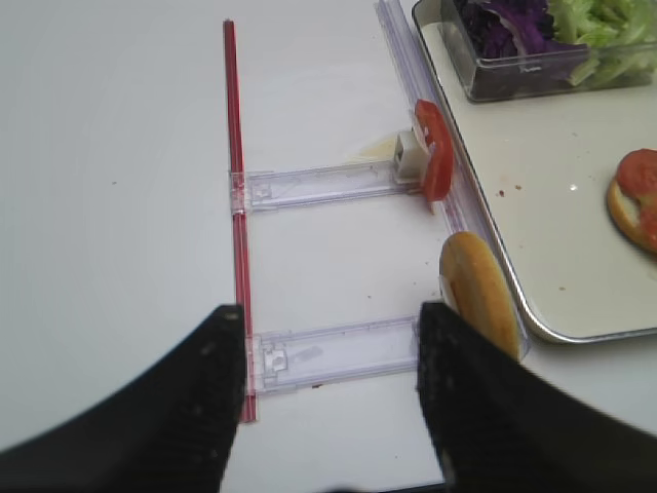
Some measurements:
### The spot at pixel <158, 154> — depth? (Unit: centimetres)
42.3cm.

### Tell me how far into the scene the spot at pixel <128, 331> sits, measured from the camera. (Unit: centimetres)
33.9cm.

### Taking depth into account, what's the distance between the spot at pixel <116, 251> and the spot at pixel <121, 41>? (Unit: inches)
9.4in.

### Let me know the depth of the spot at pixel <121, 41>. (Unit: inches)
19.6in.

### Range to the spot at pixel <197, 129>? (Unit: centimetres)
43.6cm.

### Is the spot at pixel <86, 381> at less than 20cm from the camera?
No.

